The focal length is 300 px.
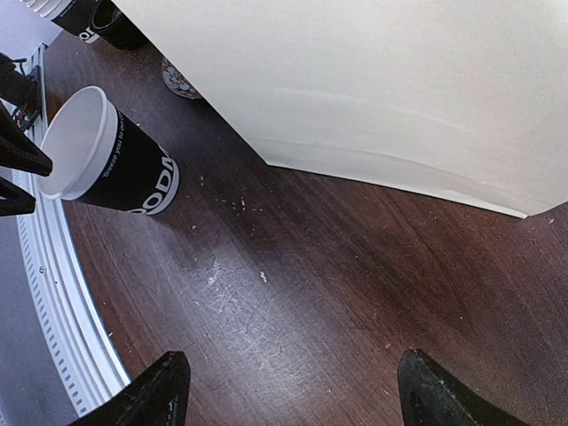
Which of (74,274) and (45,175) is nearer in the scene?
(45,175)

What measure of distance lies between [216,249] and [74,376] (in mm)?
258

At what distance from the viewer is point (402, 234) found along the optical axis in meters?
0.20

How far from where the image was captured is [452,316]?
18.2 cm

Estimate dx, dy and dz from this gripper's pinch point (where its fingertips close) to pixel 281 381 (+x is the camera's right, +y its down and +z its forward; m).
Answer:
(-0.007, 0.075, 0.112)

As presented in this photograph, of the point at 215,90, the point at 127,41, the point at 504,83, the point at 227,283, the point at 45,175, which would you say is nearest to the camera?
the point at 504,83

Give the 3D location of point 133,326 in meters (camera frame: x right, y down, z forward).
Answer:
(-0.149, 0.111, 0.249)

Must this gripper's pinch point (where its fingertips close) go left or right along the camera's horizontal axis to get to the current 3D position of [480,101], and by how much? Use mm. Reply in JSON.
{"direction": "right", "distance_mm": 66}

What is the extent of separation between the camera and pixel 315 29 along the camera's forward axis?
8.2 centimetres

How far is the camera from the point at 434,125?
4.48 inches

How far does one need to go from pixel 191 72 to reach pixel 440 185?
0.16 meters

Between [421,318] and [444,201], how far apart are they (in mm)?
85

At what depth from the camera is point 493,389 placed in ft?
0.52

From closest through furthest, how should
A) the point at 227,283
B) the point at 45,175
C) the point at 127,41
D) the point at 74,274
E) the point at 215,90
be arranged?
the point at 215,90, the point at 45,175, the point at 227,283, the point at 74,274, the point at 127,41

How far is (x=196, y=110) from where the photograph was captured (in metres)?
0.28

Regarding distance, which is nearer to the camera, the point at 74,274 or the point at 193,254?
the point at 193,254

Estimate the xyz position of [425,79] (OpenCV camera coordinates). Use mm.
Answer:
(46, -44, 88)

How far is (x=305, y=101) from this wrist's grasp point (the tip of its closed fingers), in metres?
0.11

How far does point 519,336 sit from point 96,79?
1.881 ft

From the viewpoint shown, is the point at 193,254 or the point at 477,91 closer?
the point at 477,91

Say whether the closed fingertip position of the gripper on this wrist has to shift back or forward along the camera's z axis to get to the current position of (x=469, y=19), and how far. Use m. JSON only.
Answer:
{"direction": "back", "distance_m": 0.035}

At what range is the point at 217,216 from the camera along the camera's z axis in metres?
0.25

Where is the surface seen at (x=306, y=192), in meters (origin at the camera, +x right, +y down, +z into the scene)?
(0.014, -0.014, 0.231)

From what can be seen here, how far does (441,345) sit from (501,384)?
0.06 meters

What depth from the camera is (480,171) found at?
0.14 m

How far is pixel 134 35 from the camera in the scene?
314 millimetres

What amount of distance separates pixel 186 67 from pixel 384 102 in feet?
0.29
